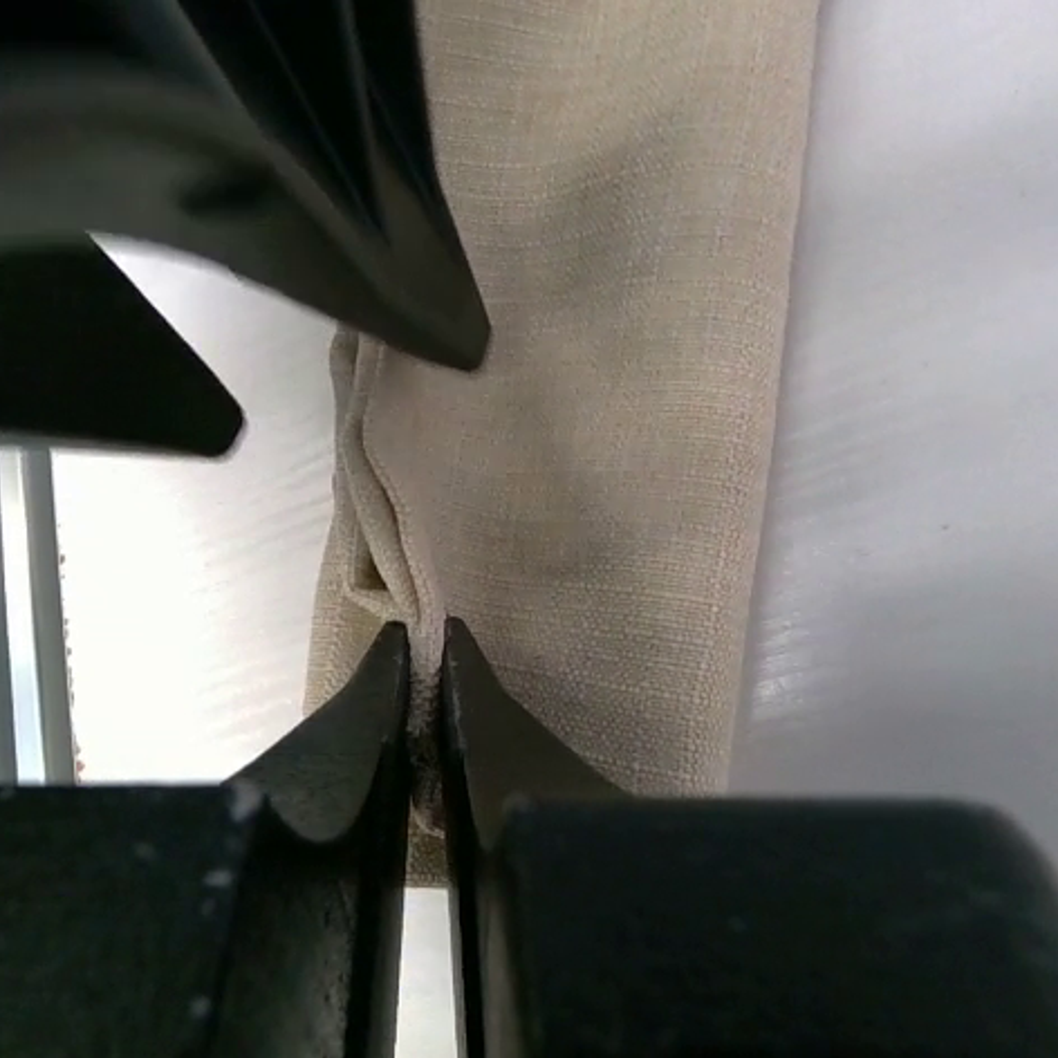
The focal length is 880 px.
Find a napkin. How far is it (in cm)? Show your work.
Location: (615, 404)
Edges: (337, 409), (767, 456)
Size in the image = √((767 − 337)² + (456 − 409)²) = 433 px
Real size ≈ 7.9 cm
Depth = focal length × real size / size in the image = 880 × 7.9 / 433 = 16.1 cm
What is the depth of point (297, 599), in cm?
18.6
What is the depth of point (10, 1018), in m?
0.029
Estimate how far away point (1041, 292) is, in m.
0.137
